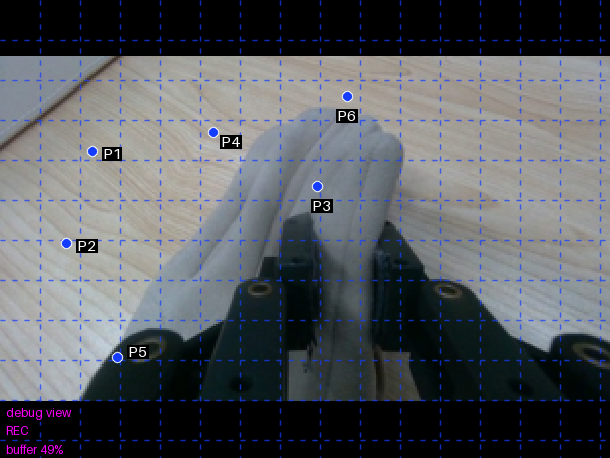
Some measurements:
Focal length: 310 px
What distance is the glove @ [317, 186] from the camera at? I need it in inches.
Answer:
4.8 inches
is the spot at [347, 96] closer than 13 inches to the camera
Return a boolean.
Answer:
true
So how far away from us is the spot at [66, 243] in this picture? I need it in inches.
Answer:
6.1 inches
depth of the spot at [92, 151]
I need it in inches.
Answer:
7.3 inches
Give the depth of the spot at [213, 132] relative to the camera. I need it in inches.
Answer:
7.0 inches
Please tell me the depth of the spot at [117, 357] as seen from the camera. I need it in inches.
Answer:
2.2 inches
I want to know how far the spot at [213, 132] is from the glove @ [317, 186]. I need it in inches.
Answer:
3.5 inches
